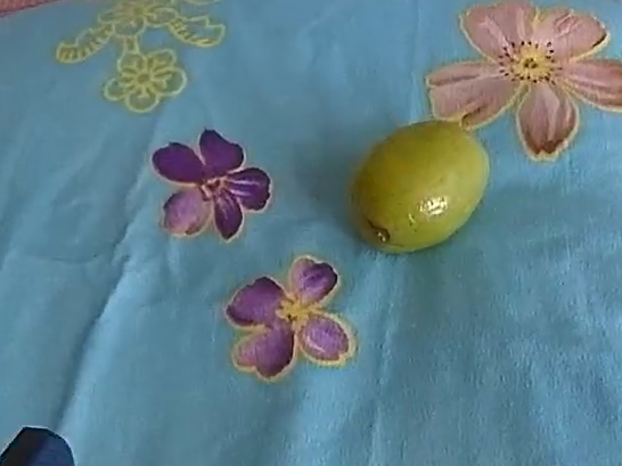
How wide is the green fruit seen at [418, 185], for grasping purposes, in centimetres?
Around 5.0 centimetres, I'd say.
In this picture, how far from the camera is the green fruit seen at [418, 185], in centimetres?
That's 22.2 centimetres.
